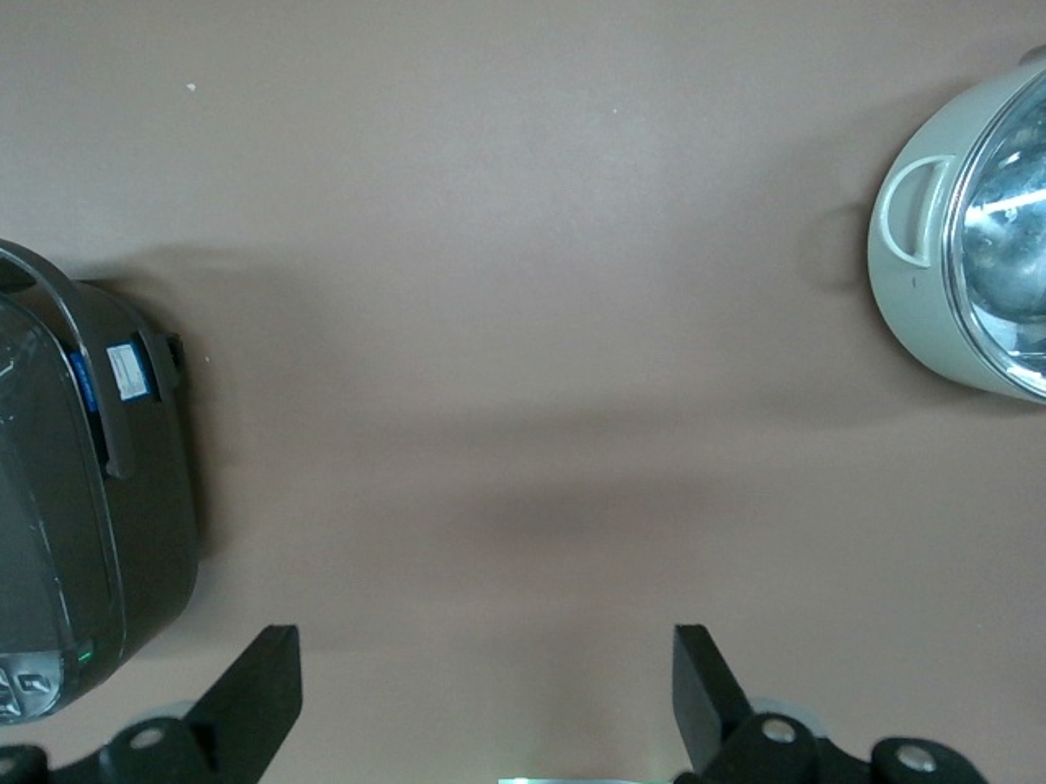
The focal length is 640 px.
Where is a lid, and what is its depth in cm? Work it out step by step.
Location: (56, 595)
Edge pixels: (56, 340), (56, 699)
Span in the image = 699 - 340 = 359 px
True span ≈ 27.5 cm
Distance from the camera = focal length · true span / span in the image = 640 · 27.5 / 359 = 49.0 cm
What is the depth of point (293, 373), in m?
0.600
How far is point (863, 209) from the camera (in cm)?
52.7
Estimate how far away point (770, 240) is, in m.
0.538
